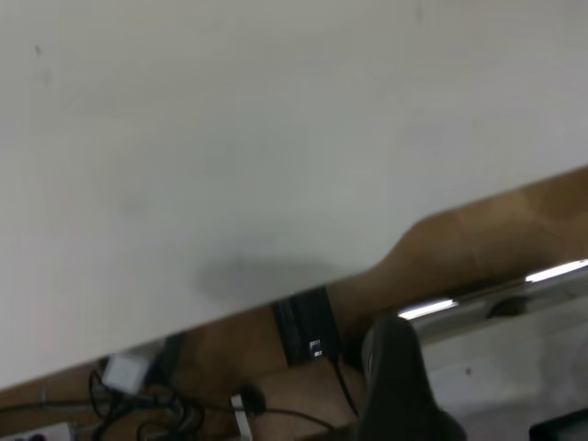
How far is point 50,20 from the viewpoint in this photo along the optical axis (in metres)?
0.42

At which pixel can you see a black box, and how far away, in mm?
[308, 326], 1285 mm

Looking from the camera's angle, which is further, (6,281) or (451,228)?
(451,228)

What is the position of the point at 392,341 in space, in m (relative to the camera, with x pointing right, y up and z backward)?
(0.018, -0.022, -0.111)

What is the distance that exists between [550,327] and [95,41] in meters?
0.93

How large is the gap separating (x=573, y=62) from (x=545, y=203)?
3.490 ft

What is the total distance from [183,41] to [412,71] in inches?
6.81

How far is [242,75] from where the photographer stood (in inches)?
16.70

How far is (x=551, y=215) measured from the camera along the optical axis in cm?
141.3

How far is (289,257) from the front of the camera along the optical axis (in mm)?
422

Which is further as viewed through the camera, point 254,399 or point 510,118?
point 254,399

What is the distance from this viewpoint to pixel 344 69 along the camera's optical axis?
426mm

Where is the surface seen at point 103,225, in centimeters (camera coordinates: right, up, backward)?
(-14.6, 0.1, -41.8)

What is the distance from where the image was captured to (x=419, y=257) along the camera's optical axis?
4.560 feet

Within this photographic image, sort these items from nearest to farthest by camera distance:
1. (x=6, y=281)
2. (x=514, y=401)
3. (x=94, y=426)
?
(x=6, y=281), (x=514, y=401), (x=94, y=426)

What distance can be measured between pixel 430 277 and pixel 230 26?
3.516 feet

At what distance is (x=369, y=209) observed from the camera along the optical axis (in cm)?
42.4

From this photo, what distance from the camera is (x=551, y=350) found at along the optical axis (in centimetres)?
104.2
